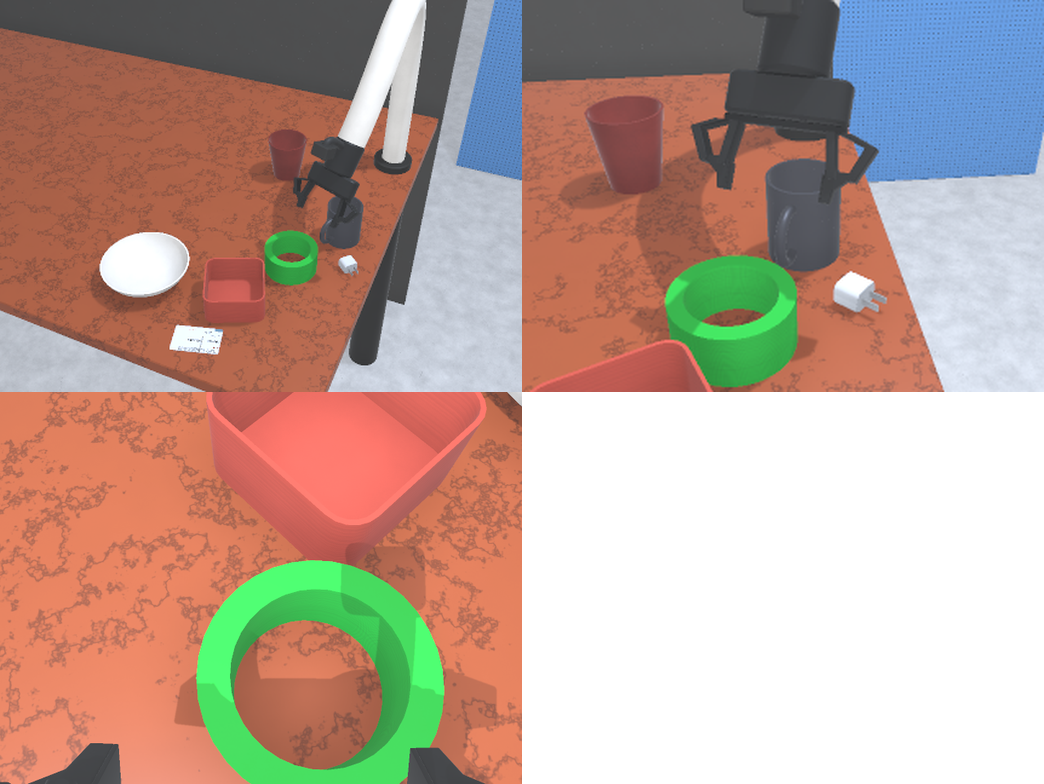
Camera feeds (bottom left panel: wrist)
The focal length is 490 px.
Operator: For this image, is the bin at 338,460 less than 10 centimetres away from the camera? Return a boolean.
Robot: false
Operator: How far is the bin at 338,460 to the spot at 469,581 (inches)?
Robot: roughly 4.1 inches
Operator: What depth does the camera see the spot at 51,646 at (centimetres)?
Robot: Roughly 25.9 centimetres.
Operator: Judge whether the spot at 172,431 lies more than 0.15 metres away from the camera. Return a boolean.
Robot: true
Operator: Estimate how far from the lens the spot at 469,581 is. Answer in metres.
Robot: 0.276 metres, roughly.
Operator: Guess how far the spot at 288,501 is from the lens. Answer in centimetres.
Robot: Depth: 24.7 centimetres.
